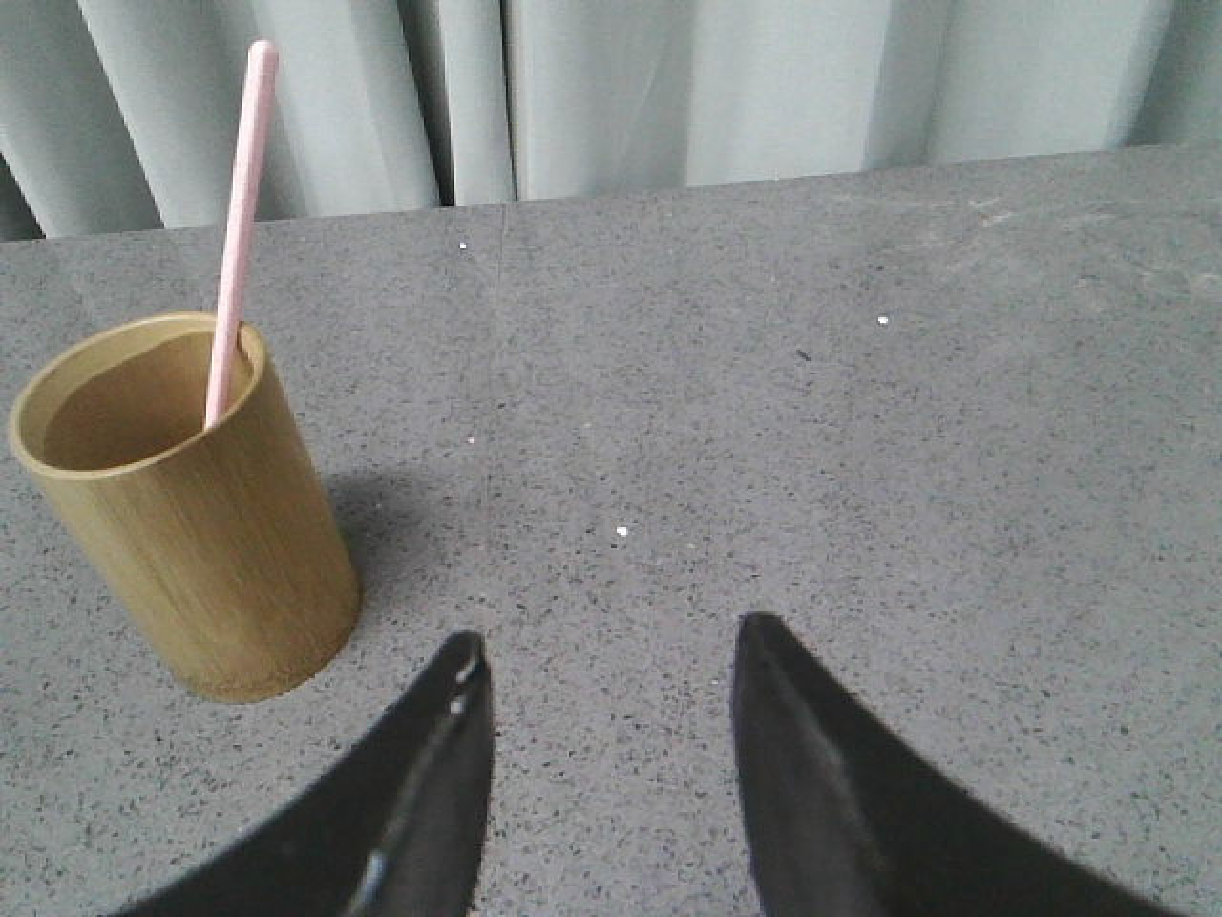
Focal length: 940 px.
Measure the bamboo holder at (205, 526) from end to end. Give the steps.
True span ≈ 14.6 cm
Endpoints: (97, 337), (326, 664)
Span in pixels = √((326 - 97)² + (664 - 337)²) = 399 px
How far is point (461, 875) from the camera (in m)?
0.089
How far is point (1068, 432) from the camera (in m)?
0.446
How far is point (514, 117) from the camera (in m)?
0.612
